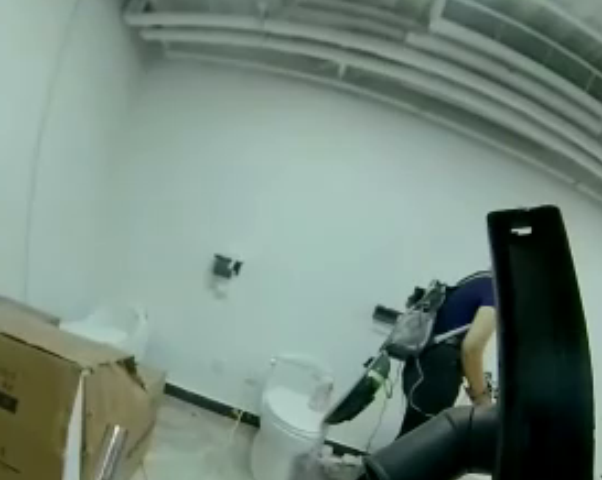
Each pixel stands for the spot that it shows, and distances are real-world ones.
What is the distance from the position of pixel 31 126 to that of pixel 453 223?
2.589m

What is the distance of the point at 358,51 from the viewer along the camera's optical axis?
2091 millimetres

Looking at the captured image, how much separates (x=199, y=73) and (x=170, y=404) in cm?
237.5

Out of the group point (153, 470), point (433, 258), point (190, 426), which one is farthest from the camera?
point (433, 258)

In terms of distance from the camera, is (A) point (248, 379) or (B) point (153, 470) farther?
(A) point (248, 379)

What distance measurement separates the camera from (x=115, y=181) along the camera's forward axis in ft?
7.241

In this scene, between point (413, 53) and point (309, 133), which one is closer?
point (413, 53)

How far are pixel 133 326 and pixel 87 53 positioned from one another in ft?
5.646

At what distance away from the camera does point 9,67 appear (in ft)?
3.994

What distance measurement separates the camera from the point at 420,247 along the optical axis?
7.448ft

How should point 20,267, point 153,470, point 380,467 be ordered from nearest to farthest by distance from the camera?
point 380,467, point 153,470, point 20,267

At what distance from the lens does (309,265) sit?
2.213 meters

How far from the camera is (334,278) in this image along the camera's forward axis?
221.1cm

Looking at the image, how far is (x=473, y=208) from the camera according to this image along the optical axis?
233.4 centimetres

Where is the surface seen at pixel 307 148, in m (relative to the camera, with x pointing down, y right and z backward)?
(-0.613, 0.052, -2.321)

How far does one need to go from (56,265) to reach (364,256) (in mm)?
1996

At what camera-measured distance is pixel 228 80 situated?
7.797 feet

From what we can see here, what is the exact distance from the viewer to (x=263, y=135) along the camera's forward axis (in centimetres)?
231.8

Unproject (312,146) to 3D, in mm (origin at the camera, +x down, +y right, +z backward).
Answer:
(-627, 81, -2324)

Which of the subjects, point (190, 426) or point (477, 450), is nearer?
point (477, 450)

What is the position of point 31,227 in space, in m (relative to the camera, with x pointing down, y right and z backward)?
(-0.157, -1.475, -1.528)

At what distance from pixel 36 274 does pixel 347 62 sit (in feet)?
7.476

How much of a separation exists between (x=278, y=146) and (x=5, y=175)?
1.645 metres
